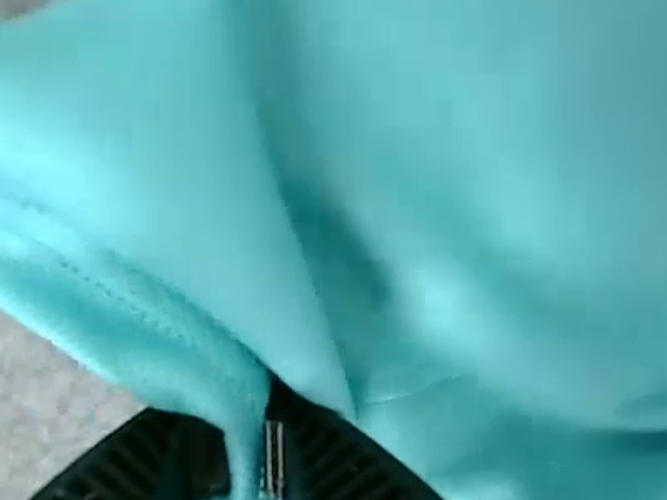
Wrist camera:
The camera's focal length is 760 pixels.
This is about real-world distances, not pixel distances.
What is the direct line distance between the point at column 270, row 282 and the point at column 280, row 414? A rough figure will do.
about 2 centimetres
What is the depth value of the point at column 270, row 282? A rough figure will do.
about 12 centimetres
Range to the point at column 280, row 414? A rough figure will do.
about 12 centimetres
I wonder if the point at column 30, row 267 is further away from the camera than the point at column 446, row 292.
no
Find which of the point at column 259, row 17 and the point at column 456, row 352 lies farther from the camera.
the point at column 456, row 352
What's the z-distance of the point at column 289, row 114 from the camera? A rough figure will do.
about 13 centimetres
